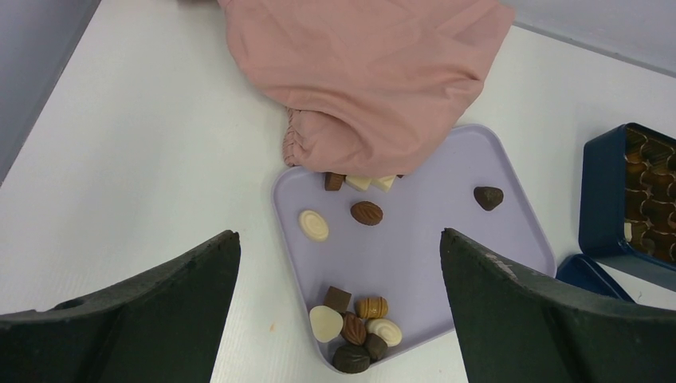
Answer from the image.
Q: I'd like the distance from the camera to the spot at (x=199, y=349).
Options: 17.5 centimeters | 47.6 centimeters | 10.6 centimeters | 28.8 centimeters
A: 10.6 centimeters
Q: whether the spot at (x=470, y=30) is farther from the viewer than the spot at (x=301, y=331)
Options: No | Yes
A: Yes
Q: farther from camera: the spot at (x=576, y=224) than the spot at (x=359, y=93)?
Options: Yes | No
A: Yes
Q: I want to know how far the spot at (x=269, y=23) is from the camera.
Options: 37.0 centimeters | 72.1 centimeters | 9.8 centimeters | 19.0 centimeters
A: 37.0 centimeters
Q: does the camera sit more than 60 centimeters from the spot at (x=50, y=65)
Options: Yes | No
A: No
Q: What is the Euclidean distance between the spot at (x=50, y=65) and the spot at (x=576, y=224)?
Options: 538.0 centimeters | 268.3 centimeters | 66.7 centimeters | 133.8 centimeters
A: 66.7 centimeters
